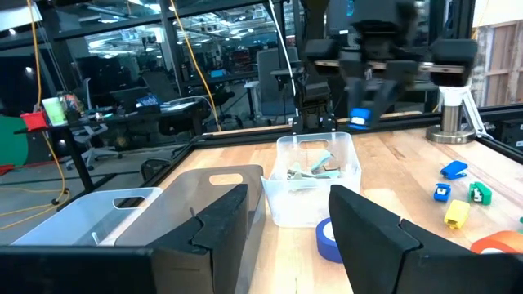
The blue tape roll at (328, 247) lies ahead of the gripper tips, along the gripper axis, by 176 millimeters.
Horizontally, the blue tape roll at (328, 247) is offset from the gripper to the right.
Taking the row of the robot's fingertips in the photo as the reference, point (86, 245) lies below it.
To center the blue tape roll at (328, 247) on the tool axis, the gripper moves 71 millimeters right and 176 millimeters down.
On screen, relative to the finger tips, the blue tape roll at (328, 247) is lower.
